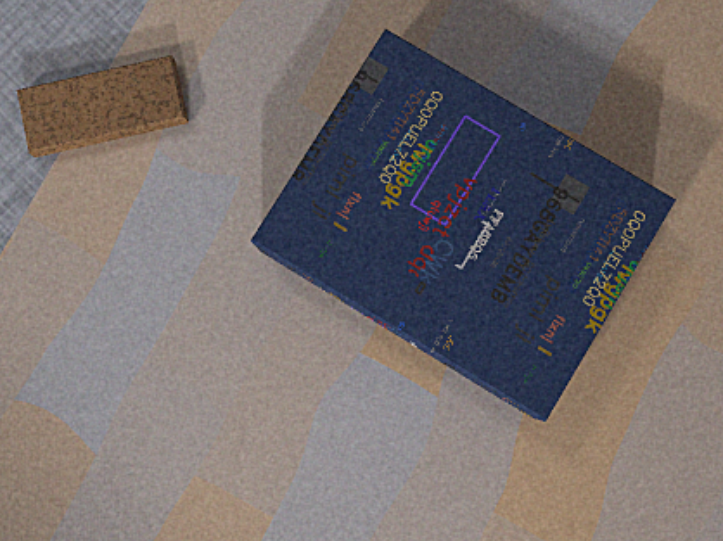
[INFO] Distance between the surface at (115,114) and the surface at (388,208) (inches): 4.1
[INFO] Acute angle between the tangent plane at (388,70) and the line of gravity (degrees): 90
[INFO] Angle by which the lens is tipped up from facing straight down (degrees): 7
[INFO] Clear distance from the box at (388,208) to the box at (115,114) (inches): 1.9
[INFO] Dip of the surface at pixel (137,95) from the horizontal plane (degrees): 0
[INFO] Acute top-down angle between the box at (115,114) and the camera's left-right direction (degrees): 13
